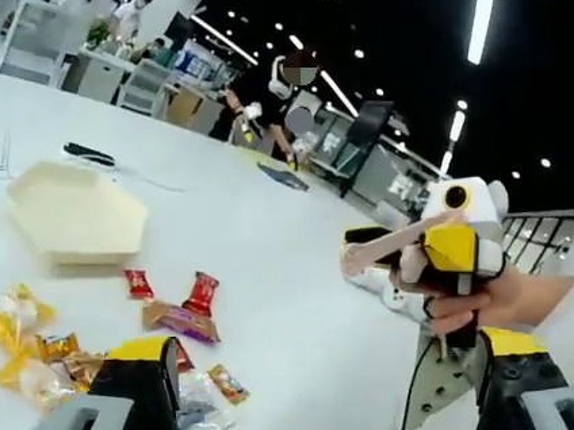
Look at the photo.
the spot at pixel (255, 258) or the spot at pixel (125, 361) nearer camera	the spot at pixel (125, 361)
the spot at pixel (370, 327) distance to camera	19.6 in
deeper of the spot at pixel (251, 388) and the spot at pixel (496, 356)	the spot at pixel (251, 388)
Euclidean the spot at pixel (496, 356)–the spot at pixel (454, 337)	6.9 in
